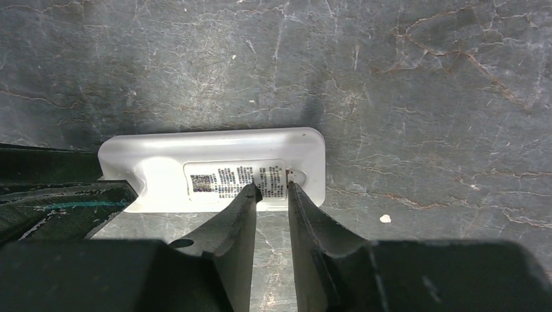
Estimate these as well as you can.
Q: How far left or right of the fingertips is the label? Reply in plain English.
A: About 3.1 cm left.
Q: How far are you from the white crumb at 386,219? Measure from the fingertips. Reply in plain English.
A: 8.4 cm away.
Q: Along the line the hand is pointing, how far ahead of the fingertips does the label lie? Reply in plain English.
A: That'd be 1.0 cm.
